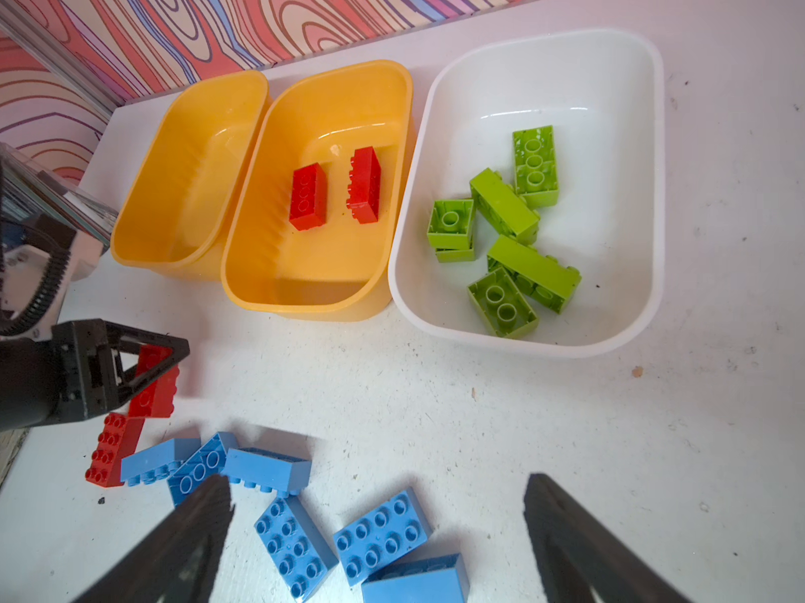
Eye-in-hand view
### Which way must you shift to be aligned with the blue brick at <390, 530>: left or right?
right

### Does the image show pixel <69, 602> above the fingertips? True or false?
false

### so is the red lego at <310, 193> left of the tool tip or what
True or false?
true

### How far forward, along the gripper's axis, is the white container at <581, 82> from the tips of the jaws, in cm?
27.4 cm

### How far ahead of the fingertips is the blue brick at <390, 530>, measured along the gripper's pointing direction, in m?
0.080 m

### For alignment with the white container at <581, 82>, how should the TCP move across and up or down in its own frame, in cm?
18.2 cm right, then 11.2 cm up

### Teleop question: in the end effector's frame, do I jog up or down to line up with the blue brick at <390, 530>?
down

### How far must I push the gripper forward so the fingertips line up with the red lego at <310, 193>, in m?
0.306 m

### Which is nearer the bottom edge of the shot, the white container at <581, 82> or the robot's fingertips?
the robot's fingertips

